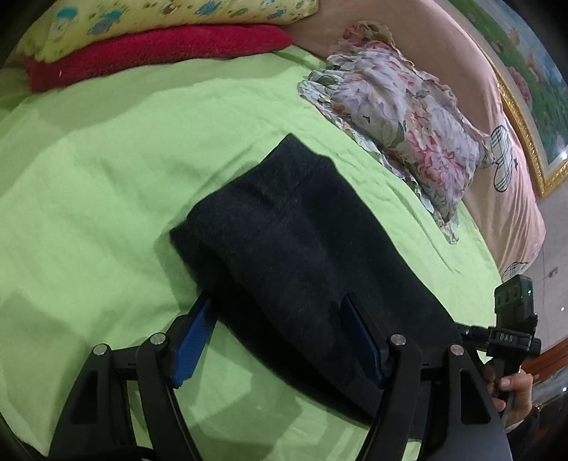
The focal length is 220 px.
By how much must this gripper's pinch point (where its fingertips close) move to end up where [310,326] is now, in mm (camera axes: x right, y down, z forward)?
(16, 11, -25)

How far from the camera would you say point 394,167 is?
0.356m

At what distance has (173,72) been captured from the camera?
17.5 cm

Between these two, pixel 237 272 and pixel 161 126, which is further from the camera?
pixel 161 126

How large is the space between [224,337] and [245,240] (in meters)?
0.052

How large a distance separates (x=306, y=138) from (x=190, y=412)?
27.0 centimetres

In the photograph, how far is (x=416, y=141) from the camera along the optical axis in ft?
1.024

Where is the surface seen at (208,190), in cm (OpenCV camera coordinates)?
(-4.6, -3.1, 13.7)

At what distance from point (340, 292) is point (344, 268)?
20mm

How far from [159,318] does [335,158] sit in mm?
245

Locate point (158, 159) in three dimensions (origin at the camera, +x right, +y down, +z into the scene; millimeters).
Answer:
(-82, -53, 126)

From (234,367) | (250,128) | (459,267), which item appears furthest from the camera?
(459,267)

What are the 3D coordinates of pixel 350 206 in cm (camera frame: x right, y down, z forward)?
(5.4, -2.4, 15.9)

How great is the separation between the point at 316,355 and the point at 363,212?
0.111 m

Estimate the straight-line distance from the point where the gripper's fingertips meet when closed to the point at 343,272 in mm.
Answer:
47

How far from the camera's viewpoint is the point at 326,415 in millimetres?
105

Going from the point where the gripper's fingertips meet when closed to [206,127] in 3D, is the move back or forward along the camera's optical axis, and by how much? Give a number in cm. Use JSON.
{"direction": "forward", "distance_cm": 3.1}

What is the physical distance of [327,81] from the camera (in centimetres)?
32.5

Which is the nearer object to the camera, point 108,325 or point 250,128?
point 108,325

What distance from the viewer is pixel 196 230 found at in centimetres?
10.8

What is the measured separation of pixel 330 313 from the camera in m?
0.115

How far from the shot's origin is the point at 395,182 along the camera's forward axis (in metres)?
0.318

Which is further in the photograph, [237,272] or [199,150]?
[199,150]

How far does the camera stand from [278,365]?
4.25 inches

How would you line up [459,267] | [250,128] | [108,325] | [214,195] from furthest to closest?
[459,267] > [250,128] > [214,195] > [108,325]

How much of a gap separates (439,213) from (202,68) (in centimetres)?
50.0

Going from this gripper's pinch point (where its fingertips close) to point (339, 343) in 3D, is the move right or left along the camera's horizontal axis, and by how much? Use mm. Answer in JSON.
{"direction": "right", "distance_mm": 34}
